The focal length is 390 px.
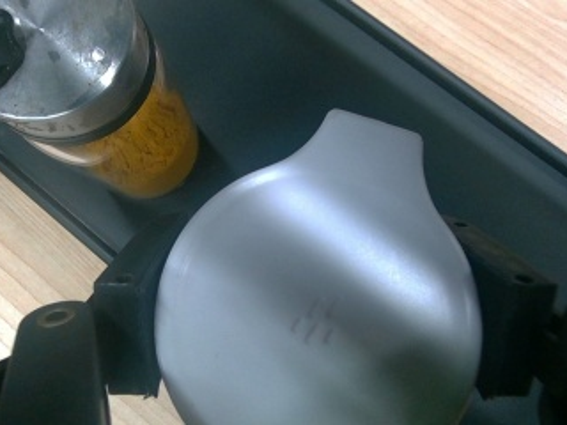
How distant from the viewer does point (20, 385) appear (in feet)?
0.17

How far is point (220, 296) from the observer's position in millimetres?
75

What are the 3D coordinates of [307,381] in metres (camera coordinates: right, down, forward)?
(0.004, 0.031, 0.071)

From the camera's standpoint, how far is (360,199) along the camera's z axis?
0.08m

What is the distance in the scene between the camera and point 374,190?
8.4 cm

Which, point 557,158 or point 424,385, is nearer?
point 424,385

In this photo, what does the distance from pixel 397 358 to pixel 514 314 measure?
0.02 m

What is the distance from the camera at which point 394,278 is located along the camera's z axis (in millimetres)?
75

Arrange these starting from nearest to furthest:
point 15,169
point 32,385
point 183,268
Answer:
1. point 32,385
2. point 183,268
3. point 15,169

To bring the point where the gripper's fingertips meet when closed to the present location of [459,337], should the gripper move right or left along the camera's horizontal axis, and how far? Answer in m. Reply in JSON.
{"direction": "right", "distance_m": 0.028}

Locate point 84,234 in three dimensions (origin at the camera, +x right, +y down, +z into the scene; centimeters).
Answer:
(-15.5, 1.7, 29.3)

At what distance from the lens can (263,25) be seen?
0.33 metres

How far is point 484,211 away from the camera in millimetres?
308

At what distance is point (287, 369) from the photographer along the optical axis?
0.234 ft

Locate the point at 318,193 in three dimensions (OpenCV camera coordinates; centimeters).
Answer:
(0.7, -0.4, 8.2)

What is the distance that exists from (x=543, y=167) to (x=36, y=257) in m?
0.42

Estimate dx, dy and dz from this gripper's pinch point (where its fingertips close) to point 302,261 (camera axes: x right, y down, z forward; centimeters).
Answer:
(-0.1, 0.3, -3.6)

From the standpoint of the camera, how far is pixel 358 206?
8.1cm

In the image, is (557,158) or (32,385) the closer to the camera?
(32,385)

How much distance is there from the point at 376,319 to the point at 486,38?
0.35 meters

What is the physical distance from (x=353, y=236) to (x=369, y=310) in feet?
0.05

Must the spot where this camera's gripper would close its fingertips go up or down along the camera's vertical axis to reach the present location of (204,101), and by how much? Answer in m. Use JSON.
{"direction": "up", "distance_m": 0.097}

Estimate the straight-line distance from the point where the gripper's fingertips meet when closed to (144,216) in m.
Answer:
0.22

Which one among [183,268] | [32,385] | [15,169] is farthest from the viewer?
[15,169]

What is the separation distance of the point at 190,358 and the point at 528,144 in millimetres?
333

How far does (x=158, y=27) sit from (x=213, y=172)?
0.450 feet

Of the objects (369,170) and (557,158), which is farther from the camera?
(557,158)
